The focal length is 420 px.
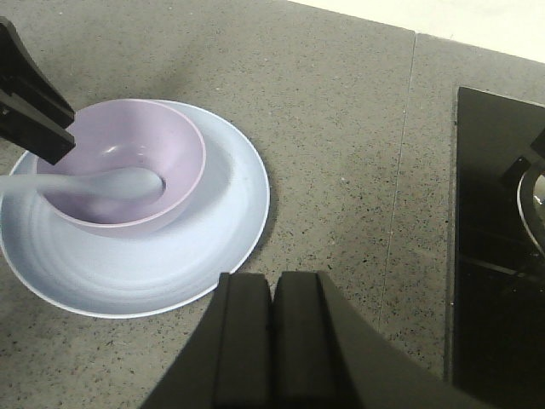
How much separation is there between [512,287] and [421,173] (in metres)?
0.138

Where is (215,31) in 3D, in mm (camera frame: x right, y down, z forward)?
(-77, -213, 558)

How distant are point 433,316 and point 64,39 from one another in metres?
0.512

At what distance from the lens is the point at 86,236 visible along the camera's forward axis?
361mm

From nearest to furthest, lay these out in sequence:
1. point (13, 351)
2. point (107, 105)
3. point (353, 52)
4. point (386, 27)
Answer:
point (13, 351)
point (107, 105)
point (353, 52)
point (386, 27)

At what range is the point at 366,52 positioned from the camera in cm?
56.2

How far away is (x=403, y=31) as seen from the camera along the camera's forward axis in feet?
1.963

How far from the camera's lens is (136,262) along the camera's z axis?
13.85 inches

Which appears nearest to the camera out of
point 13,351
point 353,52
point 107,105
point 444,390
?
point 444,390

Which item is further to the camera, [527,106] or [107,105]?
[527,106]

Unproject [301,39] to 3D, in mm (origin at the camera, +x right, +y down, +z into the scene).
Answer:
(38, -205, 566)

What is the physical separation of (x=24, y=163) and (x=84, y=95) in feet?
0.409

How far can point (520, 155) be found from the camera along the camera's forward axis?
0.470m

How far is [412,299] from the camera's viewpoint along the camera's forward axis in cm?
36.3

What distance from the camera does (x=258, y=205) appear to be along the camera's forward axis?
377mm

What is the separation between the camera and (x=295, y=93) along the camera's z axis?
0.502 metres

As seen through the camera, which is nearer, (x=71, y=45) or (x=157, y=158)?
(x=157, y=158)

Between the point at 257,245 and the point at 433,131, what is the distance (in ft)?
0.834

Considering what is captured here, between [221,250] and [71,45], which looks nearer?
[221,250]

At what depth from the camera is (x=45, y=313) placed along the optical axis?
0.324m

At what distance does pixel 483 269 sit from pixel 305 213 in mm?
166

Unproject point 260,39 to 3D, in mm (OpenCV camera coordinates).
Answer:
(-18, -202, 558)

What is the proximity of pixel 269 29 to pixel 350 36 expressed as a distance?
111 millimetres
